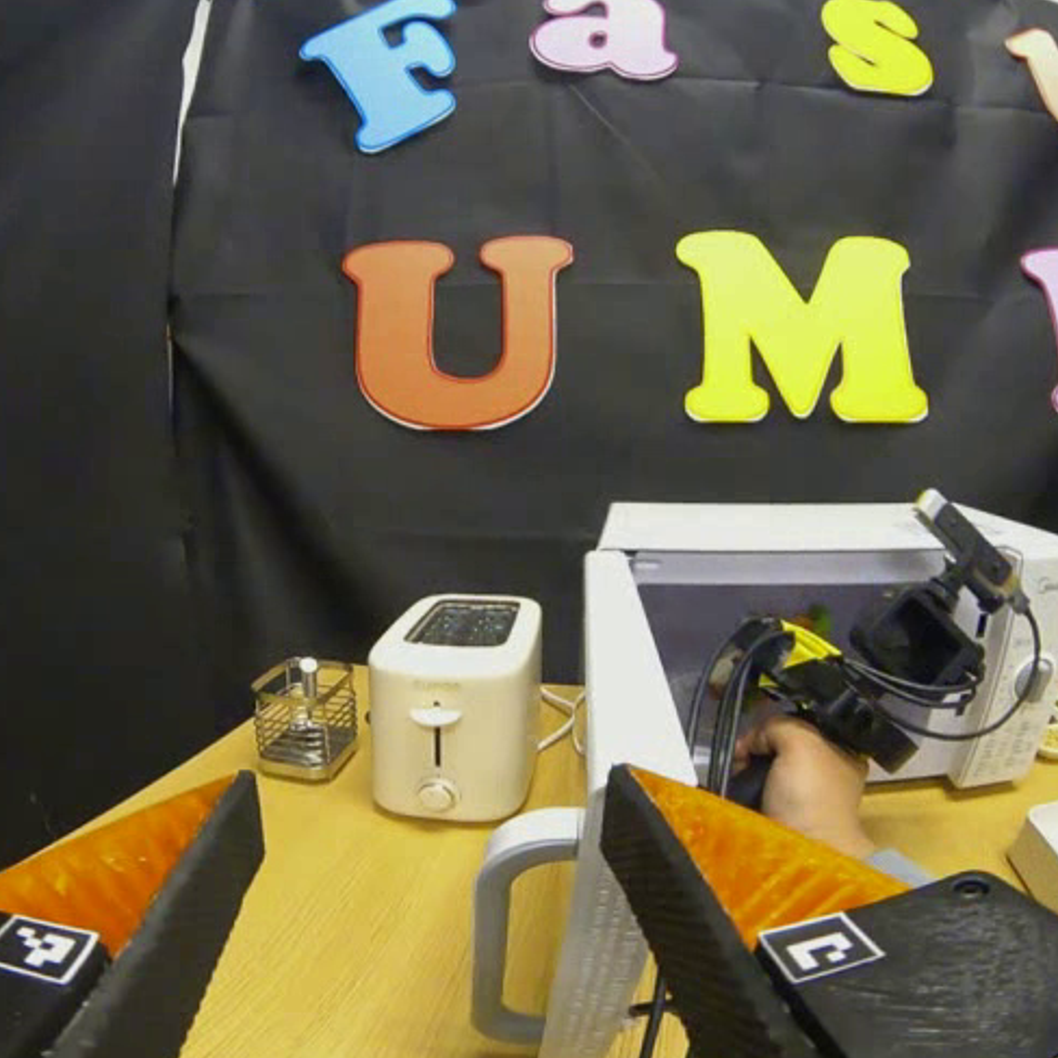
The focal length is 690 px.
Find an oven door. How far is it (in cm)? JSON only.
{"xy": [601, 909], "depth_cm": 15.9}
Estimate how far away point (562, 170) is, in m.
0.85
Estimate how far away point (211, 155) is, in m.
0.90
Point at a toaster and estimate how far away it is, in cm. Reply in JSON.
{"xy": [456, 736], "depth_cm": 46.5}
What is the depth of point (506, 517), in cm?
87.6
